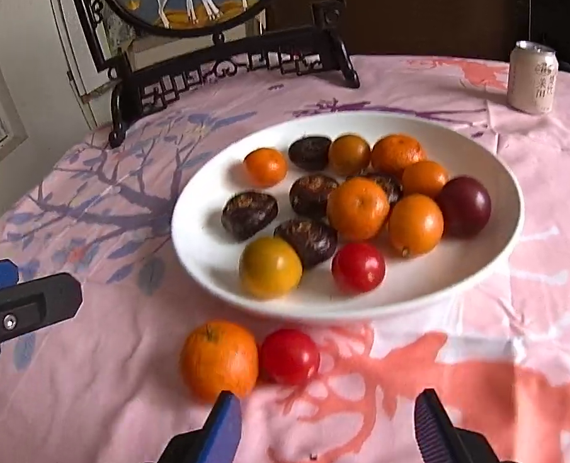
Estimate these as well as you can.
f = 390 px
Of point (x=375, y=278) and point (x=378, y=430), the camera is closer to point (x=378, y=430).
Measured in 3D, the distance from point (x=375, y=278) to point (x=37, y=269) is 33.7 cm.
The distance between the camera and point (x=216, y=329) comes out to 19.1 cm.
The estimated depth of point (x=220, y=351) from the camera is 18.5 cm.
Point (x=45, y=82) lies at roughly 120.6 cm from the camera.
The distance between the lens and point (x=523, y=273) is 21.8 cm.
